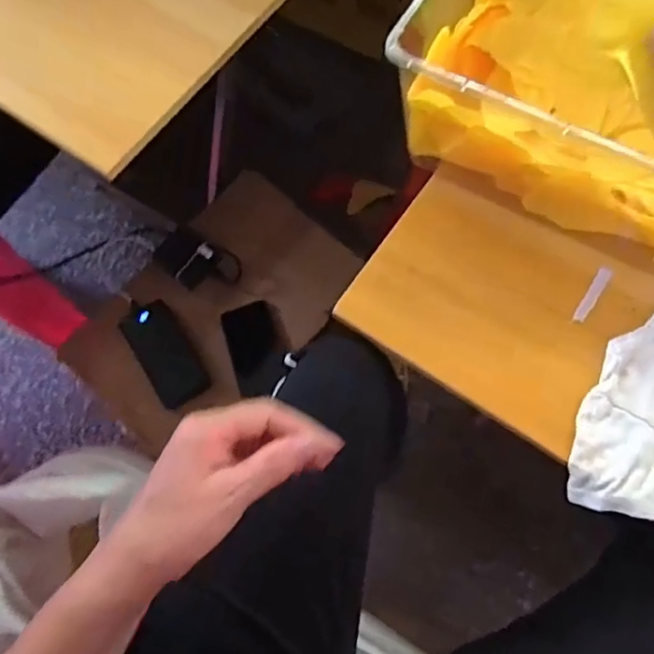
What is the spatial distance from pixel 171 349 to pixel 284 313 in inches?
7.05

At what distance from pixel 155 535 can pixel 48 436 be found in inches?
31.72

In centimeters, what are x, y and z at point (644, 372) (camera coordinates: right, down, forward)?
(26.3, 3.8, 47.8)

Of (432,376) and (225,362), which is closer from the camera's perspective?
(432,376)

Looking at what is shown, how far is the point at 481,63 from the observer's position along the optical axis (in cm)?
52.5

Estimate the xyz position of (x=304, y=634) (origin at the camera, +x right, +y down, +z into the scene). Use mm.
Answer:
(-18, 238, 445)

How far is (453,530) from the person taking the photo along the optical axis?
876mm

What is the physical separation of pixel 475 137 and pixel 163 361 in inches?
22.16

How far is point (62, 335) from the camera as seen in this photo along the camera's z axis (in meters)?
0.895

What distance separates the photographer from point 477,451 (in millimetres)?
888

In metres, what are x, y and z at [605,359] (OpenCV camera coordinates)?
(0.234, 0.027, 0.483)

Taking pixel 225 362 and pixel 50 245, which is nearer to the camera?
pixel 225 362

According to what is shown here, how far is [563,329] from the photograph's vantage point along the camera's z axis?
491 mm

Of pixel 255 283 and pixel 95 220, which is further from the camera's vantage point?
pixel 95 220

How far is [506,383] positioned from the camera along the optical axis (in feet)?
1.544

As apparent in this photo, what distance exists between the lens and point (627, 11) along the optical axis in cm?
30.1

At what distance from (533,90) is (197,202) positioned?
23.66 inches

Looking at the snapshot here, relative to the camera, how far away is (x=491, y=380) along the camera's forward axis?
0.473 metres

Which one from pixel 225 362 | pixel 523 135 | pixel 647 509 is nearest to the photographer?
pixel 647 509

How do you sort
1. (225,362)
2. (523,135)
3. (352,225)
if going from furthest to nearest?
1. (352,225)
2. (225,362)
3. (523,135)

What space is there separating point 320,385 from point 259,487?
198 millimetres

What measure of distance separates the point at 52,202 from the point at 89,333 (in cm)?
39.6

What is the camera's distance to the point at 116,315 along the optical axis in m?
0.867
